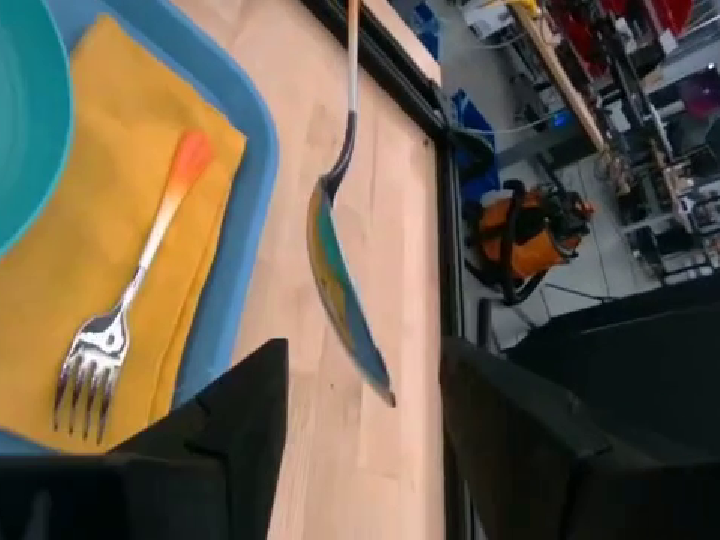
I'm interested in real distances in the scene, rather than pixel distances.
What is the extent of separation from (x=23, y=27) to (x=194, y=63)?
118mm

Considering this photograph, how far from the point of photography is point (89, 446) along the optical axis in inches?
7.74

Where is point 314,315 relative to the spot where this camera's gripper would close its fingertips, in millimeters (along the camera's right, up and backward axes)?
(-36, -15, -254)

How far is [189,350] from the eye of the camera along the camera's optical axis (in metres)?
0.257

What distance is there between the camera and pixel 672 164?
478.0cm

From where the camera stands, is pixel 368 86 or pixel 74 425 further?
pixel 368 86

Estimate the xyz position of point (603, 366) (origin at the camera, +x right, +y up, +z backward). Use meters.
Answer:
(1.074, -0.430, -2.256)

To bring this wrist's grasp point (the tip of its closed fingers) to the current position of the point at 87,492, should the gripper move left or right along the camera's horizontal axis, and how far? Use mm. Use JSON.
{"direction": "left", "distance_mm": 20}

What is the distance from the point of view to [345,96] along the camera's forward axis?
0.500 m

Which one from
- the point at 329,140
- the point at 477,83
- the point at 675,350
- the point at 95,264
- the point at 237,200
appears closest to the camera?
the point at 95,264

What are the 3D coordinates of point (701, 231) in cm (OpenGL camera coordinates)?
(336.3, 37.9, -512.0)

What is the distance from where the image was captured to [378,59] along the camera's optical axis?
0.548 metres

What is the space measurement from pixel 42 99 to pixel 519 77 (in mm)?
4931

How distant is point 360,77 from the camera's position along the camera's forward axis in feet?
1.777

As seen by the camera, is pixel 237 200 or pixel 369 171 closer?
pixel 237 200

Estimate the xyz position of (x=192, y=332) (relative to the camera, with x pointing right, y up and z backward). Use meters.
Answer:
(-0.094, -0.035, -0.264)

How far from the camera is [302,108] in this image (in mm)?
433

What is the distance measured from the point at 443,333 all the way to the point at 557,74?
6.916ft

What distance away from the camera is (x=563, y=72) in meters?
2.267

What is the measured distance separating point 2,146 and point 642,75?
186.90 inches

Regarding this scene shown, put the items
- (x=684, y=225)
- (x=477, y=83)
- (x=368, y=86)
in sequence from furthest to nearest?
1. (x=684, y=225)
2. (x=477, y=83)
3. (x=368, y=86)

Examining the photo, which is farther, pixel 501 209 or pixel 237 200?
pixel 501 209

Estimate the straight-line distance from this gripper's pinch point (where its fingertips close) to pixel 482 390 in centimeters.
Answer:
3.2

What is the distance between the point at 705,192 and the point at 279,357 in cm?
590.3

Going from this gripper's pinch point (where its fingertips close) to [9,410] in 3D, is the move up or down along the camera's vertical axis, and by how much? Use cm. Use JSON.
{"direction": "down", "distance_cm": 3.6}

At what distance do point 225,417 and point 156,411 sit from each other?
18.3cm

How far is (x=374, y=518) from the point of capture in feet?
1.120
